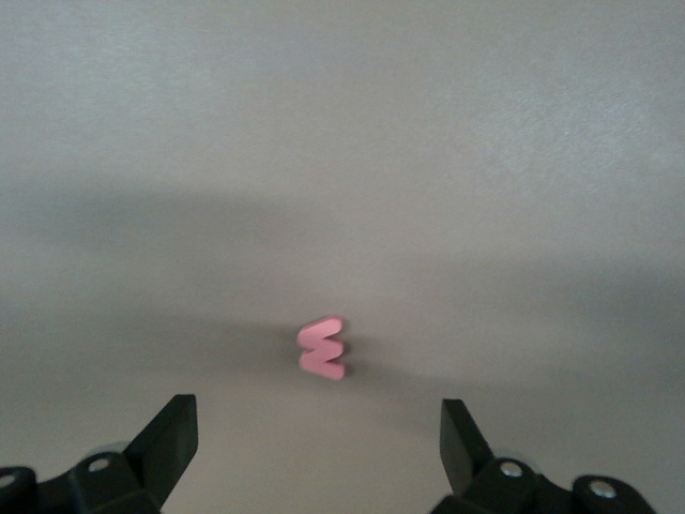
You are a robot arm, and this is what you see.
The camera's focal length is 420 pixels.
**Tell me how far into the scene pixel column 66, row 383 sits, measured from the camera. [cm] A rough figure will do.**
25

**What's the camera's distance to pixel column 445, row 363, in cm? A rough figure will do.**
23

**How far does the camera sit from pixel column 392, row 270, in cm? A rough figure will do.**
22

**For the log: distance between pixel column 66, row 383 and pixel column 392, row 270, in cm? A rough figure will do.**
21

**Let me know the depth of pixel column 470, row 352. [cm] A rough figure will do.**
23

